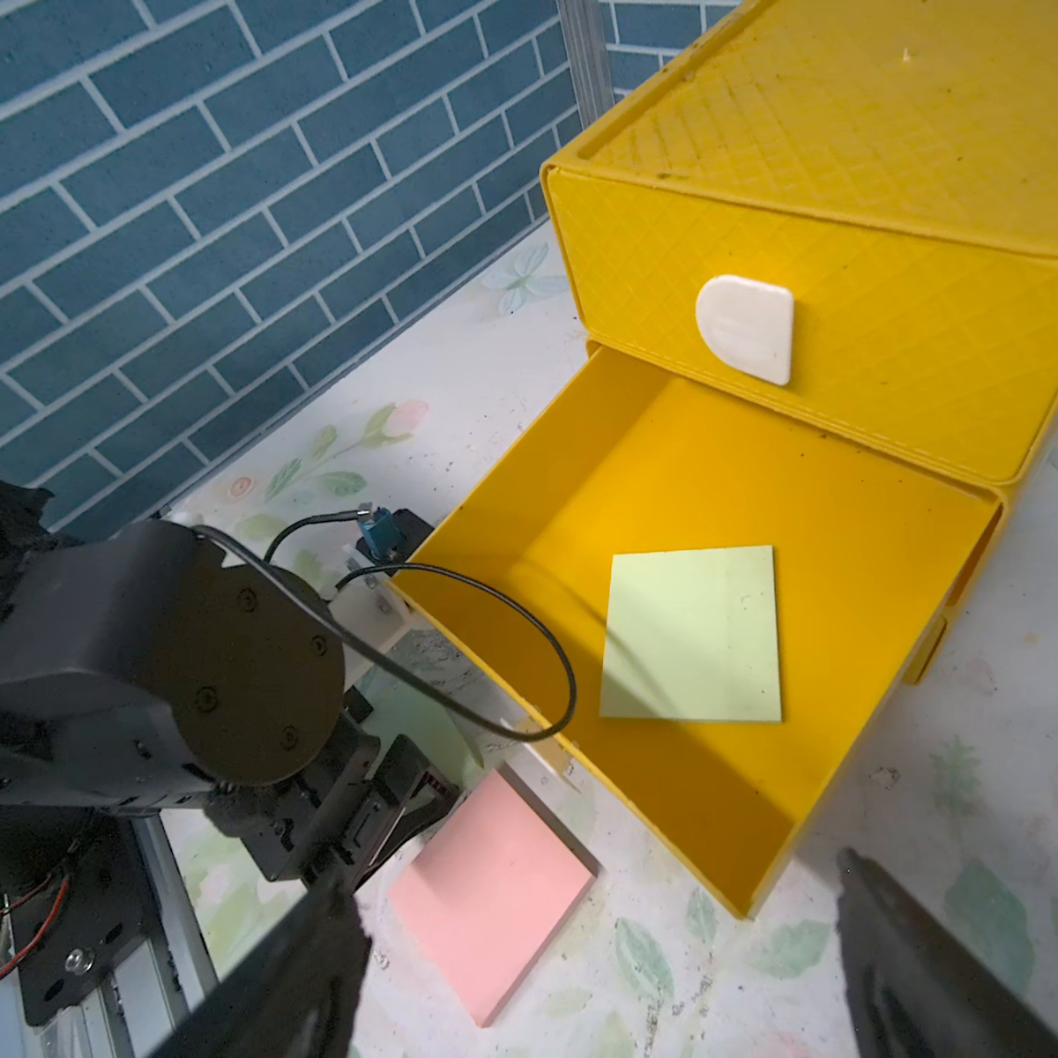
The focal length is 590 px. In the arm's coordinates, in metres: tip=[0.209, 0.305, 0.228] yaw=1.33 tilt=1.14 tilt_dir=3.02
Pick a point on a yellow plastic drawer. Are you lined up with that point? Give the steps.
Yellow plastic drawer: pixel (654, 465)
Spot straight below the gripper: (704, 988)
Offset right in the picture ≈ 0.005 m (measured parallel to the ground, though from here the point appears left of the landing spot)
Offset up in the picture ≈ 0.212 m
Picture right, in the arm's axes = (cos(yaw), sin(yaw)) = (cos(1.33), sin(1.33)) = (0.238, 0.971)
Picture up, in the arm's axes = (-sin(yaw), cos(yaw)) = (-0.971, 0.238)
Move = offset right × picture right + offset up × picture up = 0.005 × (0.238, 0.971) + 0.212 × (-0.971, 0.238) = (-0.205, 0.055) m
Goal = tip + move = (0.209, 0.305) + (-0.205, 0.055) = (0.004, 0.360) m
Length of the move = √((-0.205)² + 0.055²) = 0.212 m
Lined up (within 0.02 m)? 0.212 ≥ 0.02, so no
